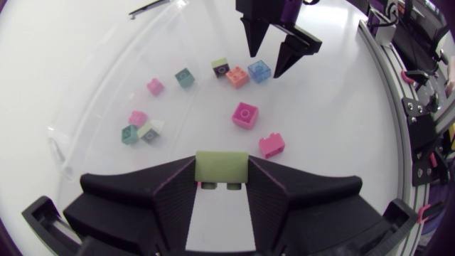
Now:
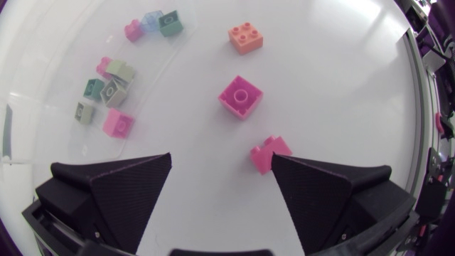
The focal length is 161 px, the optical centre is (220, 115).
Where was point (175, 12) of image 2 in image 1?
[186, 69]
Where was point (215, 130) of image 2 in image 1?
[234, 139]
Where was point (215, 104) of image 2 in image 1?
[230, 124]
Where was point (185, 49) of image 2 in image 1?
[200, 94]
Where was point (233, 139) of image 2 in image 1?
[247, 141]
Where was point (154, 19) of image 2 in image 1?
[171, 76]
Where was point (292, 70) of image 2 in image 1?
[274, 89]
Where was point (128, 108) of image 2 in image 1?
[165, 142]
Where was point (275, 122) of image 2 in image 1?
[271, 123]
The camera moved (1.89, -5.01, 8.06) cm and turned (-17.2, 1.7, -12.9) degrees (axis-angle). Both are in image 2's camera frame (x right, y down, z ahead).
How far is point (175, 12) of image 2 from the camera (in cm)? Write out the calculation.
Same point in image 1: (186, 69)
Lens distortion: too large to triangulate
Depth by eye ≈ 19.6 cm
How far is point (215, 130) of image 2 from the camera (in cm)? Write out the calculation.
Same point in image 1: (234, 139)
Lens distortion: small
With the camera's turn undone = (234, 139) rotated by (17.2, -1.7, 12.9) degrees = (229, 93)
Disparity in y = 93 − 130 = -37 px
Pixels from centre = 93 − 115 = -22 px
Depth = (focal length × move down − pixels from centre × move ahead) / disparity = (161 × (-5.01) − (-22) × 8.06) / (-37) = (-806.61 − (-177.32)) / (-37) = -629.29 / (-37) = 17.0 cm
